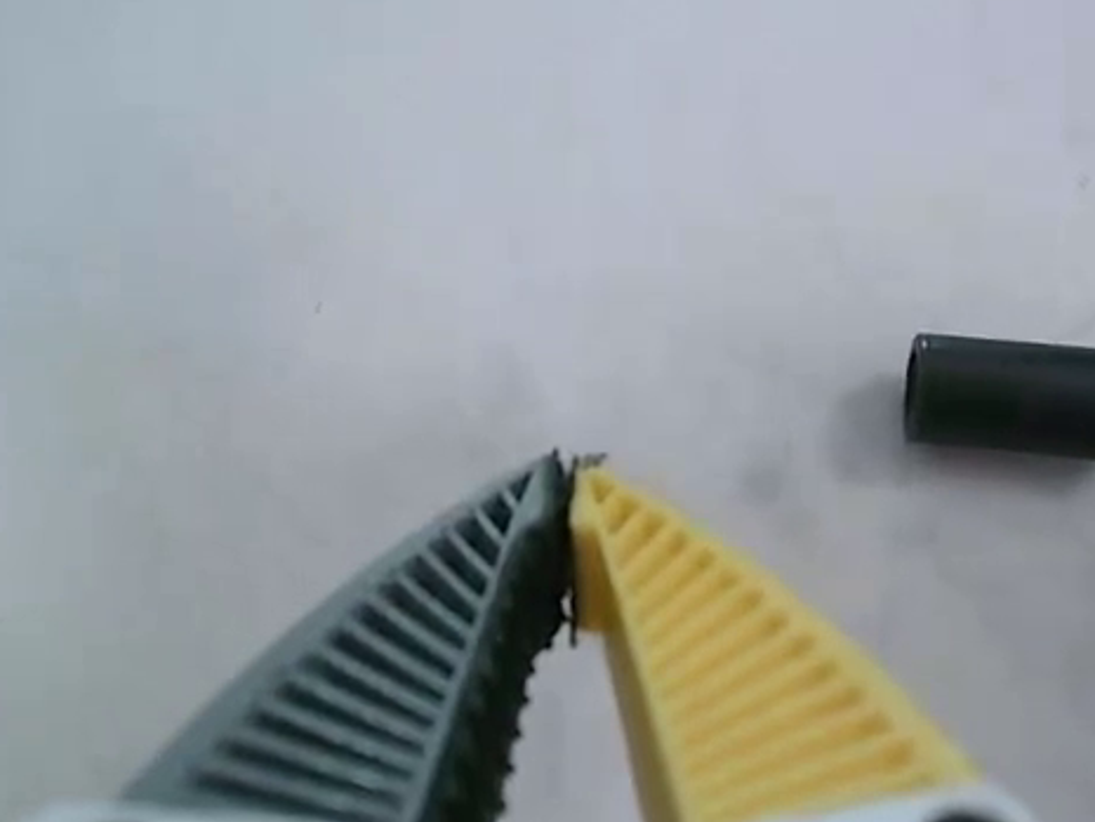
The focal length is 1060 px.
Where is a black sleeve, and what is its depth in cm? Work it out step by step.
Location: (1023, 399)
Edges: (1021, 453), (1031, 343)
Size in the image = sqrt((1031 - 1021)^2 + (453 - 343)^2) = 110 px
Actual size: about 1.7 cm
Distance = focal length * actual size / size in the image = 1060 * 1.7 / 110 = 16.4 cm
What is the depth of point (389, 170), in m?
0.219
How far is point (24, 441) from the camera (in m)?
0.195
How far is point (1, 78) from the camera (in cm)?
24.5
